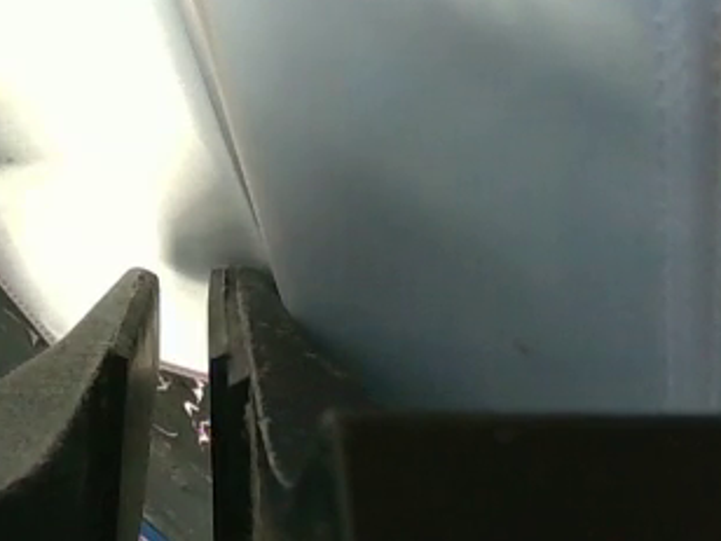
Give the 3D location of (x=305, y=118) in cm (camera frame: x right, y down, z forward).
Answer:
(-0.6, -1.6, 9.9)

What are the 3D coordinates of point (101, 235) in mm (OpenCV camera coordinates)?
(-44, -6, 152)

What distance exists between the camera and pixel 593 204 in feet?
0.258

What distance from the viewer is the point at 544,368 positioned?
9.5 cm

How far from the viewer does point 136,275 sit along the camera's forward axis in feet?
0.449

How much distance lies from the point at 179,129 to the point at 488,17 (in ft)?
0.199

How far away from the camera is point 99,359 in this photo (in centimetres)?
10.1

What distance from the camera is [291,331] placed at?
11.4cm

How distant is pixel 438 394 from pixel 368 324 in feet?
0.038

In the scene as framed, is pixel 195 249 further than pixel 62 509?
Yes

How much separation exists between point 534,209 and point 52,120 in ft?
0.266

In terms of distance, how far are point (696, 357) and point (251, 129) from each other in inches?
2.09

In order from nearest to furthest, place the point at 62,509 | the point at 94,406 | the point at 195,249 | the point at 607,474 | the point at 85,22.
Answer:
the point at 607,474
the point at 62,509
the point at 94,406
the point at 85,22
the point at 195,249

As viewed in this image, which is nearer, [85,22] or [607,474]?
[607,474]

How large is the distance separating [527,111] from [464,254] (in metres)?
0.020

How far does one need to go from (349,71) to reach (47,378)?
4.5cm

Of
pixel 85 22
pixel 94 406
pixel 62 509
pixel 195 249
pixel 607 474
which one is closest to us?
pixel 607 474

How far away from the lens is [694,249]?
75mm

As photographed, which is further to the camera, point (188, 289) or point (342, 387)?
point (188, 289)

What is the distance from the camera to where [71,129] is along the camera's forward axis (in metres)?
0.134

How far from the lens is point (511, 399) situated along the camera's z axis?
0.334ft

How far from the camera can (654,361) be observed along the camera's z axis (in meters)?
0.085

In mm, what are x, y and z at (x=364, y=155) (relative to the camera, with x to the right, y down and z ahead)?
(0, -12, 96)
